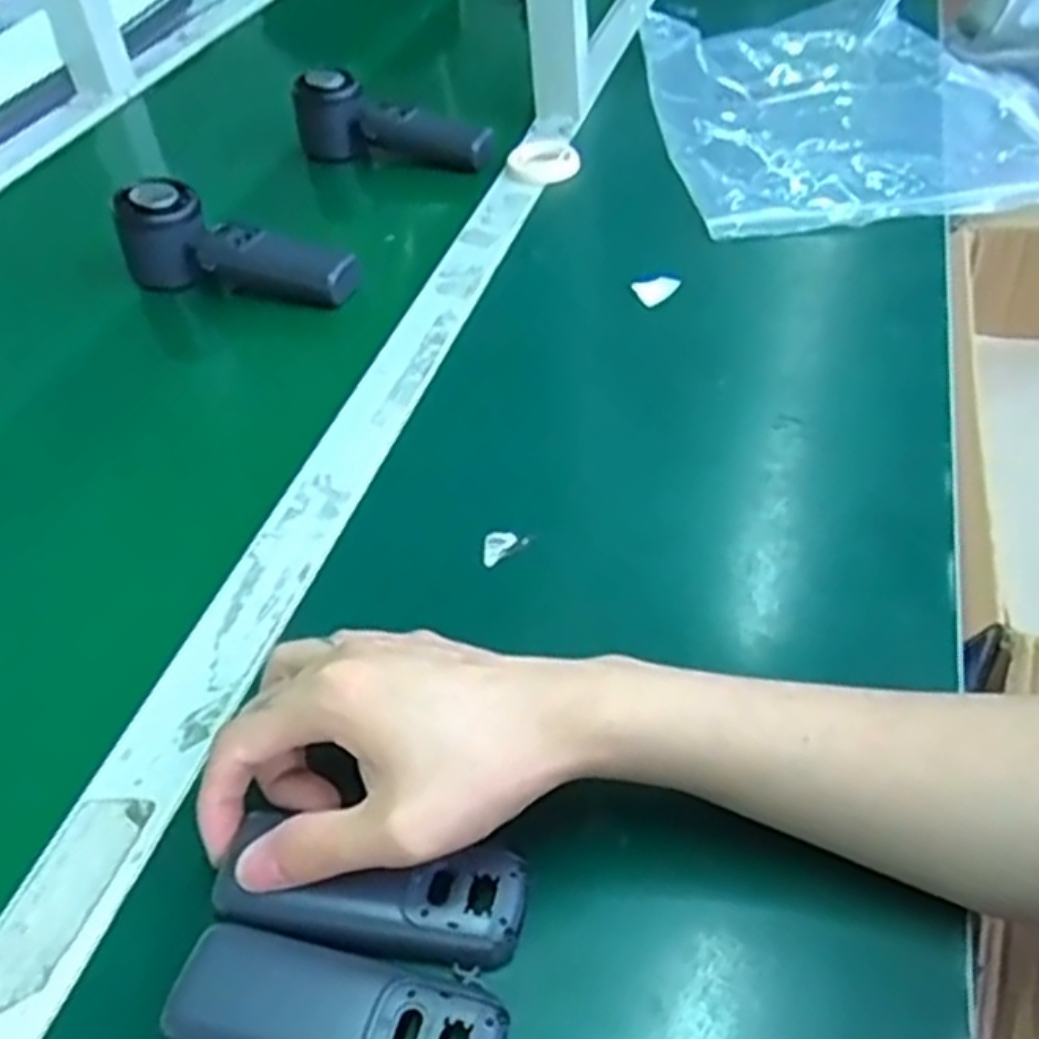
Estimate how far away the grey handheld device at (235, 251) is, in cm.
68.5
